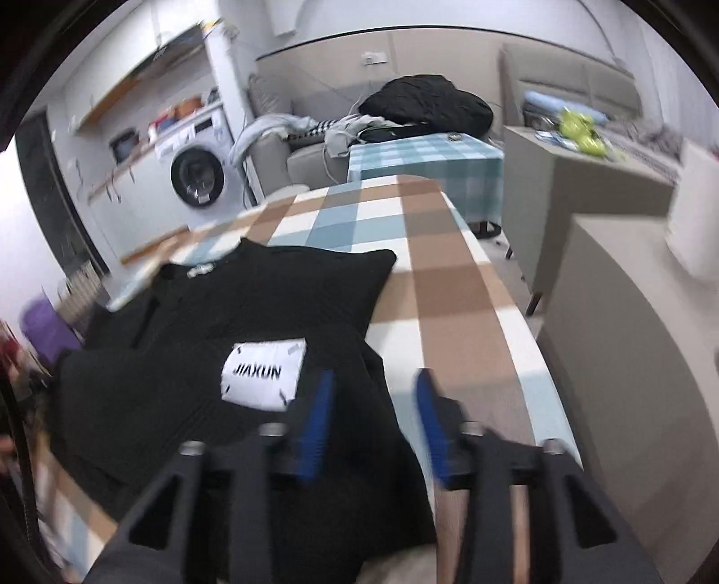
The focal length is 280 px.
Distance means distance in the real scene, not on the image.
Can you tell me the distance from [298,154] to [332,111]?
2.327ft

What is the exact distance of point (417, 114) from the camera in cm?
123.2

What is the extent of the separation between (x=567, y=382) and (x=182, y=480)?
0.359 meters

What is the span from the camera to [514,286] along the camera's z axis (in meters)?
0.877

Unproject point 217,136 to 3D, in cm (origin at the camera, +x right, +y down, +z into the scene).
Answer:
(-101.9, -116.5, 135.5)

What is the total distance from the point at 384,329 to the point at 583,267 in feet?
0.683

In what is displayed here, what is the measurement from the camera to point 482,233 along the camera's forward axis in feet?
3.596

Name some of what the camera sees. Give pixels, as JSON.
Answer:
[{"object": "white JIAXUN label", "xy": [263, 375]}]

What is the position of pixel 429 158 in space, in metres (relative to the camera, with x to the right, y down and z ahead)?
(0.211, -0.551, 0.867)

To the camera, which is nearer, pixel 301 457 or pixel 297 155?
pixel 301 457

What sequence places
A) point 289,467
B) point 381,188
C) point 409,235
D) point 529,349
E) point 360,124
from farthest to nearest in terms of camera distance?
point 360,124
point 381,188
point 409,235
point 529,349
point 289,467

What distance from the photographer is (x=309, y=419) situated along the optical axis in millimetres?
84

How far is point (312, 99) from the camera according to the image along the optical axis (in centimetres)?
164.1

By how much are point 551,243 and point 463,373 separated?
578 millimetres

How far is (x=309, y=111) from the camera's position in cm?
169.2

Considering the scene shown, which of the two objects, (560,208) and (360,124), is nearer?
(560,208)

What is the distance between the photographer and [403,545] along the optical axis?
105 millimetres

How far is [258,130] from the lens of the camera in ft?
4.005
